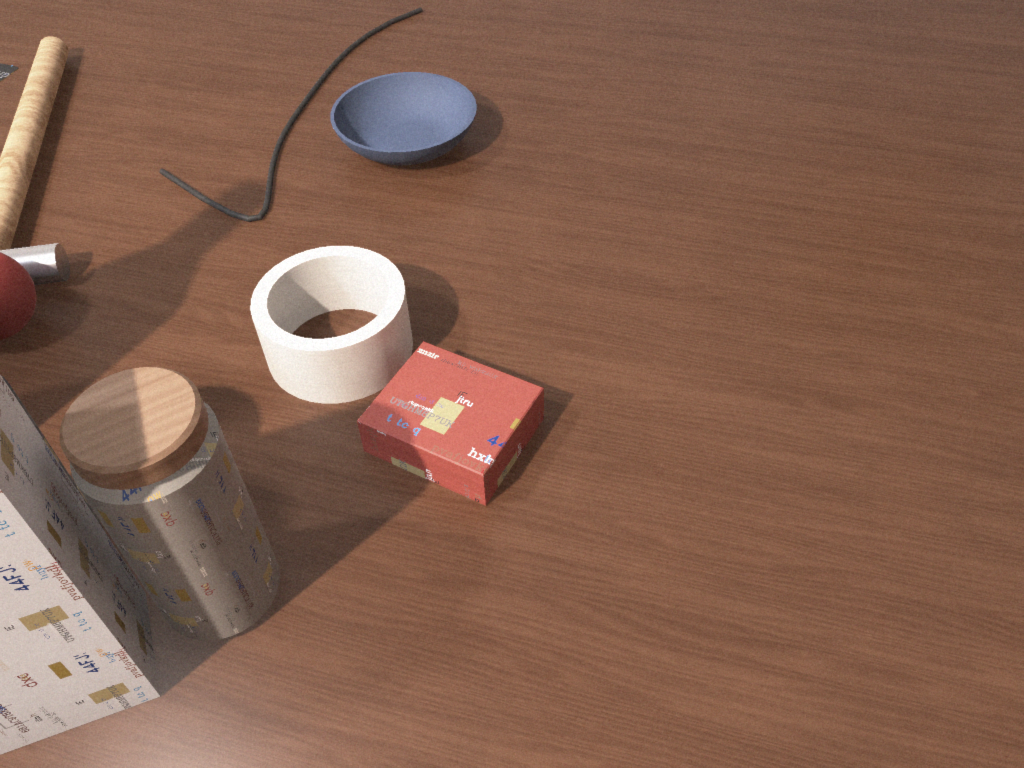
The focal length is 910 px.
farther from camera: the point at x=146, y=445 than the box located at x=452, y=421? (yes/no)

no

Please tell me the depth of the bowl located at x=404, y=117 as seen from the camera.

around 778 mm

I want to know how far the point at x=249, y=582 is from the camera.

around 447 mm

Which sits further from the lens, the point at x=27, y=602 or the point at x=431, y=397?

the point at x=431, y=397

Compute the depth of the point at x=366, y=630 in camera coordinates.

around 469 mm

